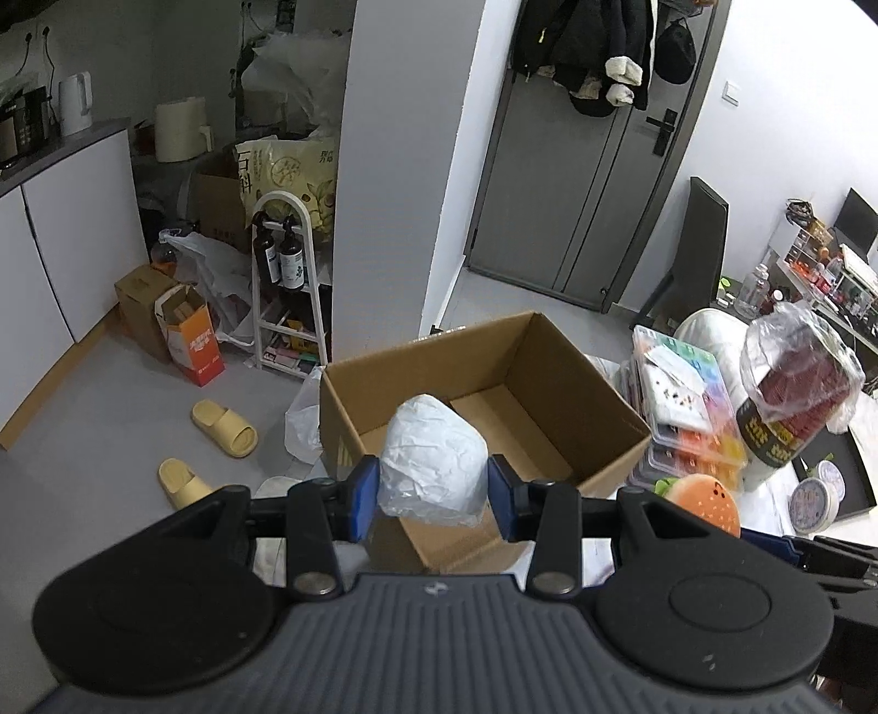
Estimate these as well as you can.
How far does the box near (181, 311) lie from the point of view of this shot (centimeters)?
104.6 cm
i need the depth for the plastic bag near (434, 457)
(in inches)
5.6 in
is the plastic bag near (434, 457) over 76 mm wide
no
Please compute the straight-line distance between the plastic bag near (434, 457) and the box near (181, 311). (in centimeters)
119.7 cm
